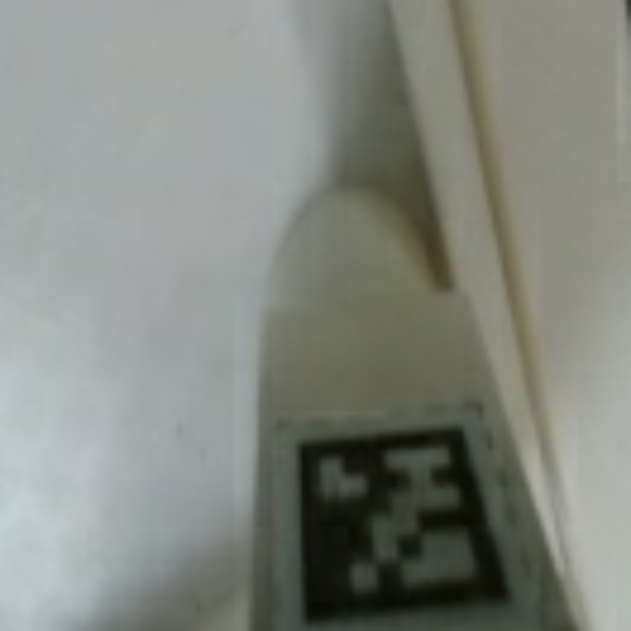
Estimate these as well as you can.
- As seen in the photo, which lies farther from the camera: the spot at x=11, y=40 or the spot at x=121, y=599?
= spot at x=121, y=599
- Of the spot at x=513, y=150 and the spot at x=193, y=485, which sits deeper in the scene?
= spot at x=193, y=485
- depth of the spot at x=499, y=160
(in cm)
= 10.7
